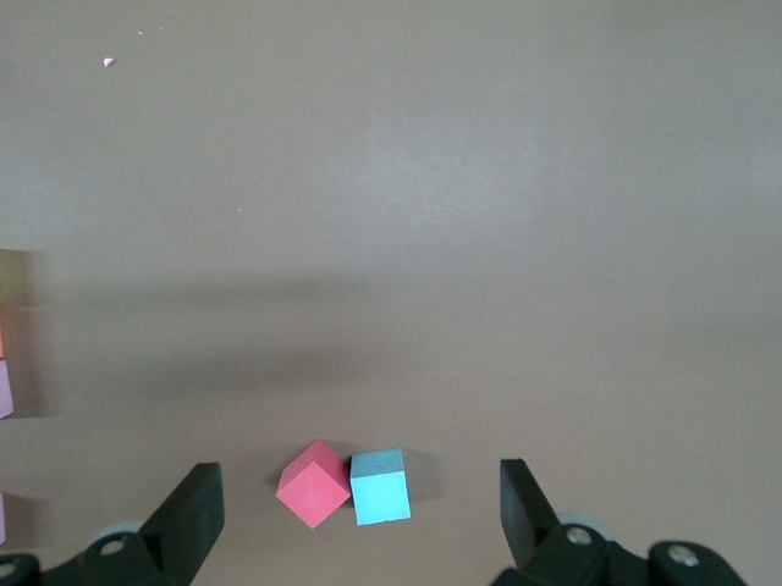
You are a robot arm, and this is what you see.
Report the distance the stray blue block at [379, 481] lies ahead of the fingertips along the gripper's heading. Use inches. 13.7
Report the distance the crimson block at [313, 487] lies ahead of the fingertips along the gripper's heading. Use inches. 13.3
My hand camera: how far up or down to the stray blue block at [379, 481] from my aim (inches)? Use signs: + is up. -7.6
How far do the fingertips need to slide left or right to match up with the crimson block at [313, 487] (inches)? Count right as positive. -3.0
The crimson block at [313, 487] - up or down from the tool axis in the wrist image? down
